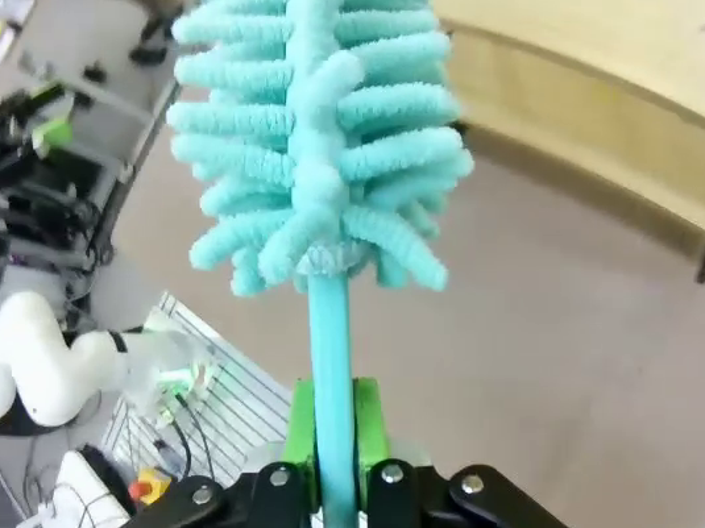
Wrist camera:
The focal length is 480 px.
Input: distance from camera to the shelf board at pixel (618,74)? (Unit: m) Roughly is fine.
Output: 0.26 metres
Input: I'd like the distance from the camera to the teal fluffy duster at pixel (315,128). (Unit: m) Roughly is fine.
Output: 0.10 metres
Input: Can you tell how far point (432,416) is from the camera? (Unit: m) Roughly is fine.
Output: 0.62 metres
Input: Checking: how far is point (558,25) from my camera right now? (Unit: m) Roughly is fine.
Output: 0.29 metres
